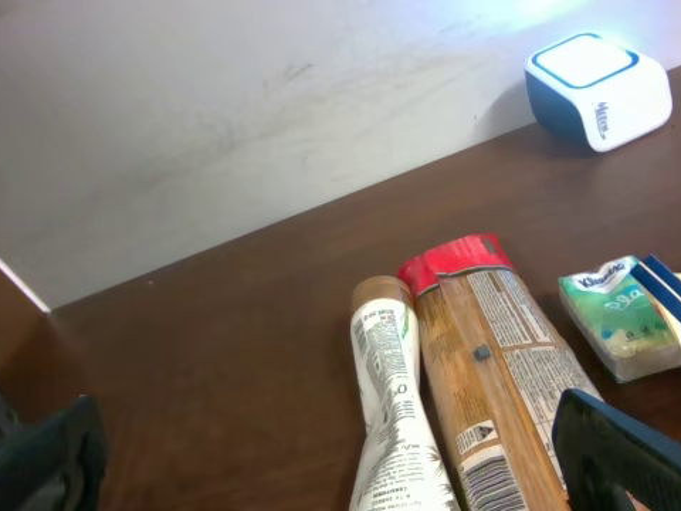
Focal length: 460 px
Input: If a crop box centered on the white barcode scanner were slid until it was centered on the cream tube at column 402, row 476, would it slide left or right?
Output: left
Input: A person faces the camera. To push the white barcode scanner toward the cream tube, which way should they slide it, their left or right?
Output: right
Input: Cutting a taut straight cable from the camera to each object, which object, the white barcode scanner or the teal packet at column 619, row 320, gets the shorter cable?
Output: the teal packet
Input: If the robot turned its wrist camera as little as possible so that the teal packet at column 619, row 320 ended up dead centre, would it turn left or right?
Output: right
Input: If a depth map placed the white barcode scanner at the distance where the teal packet at column 619, row 320 really is, would the mapped distance for the white barcode scanner be too high or too low?
Output: too low
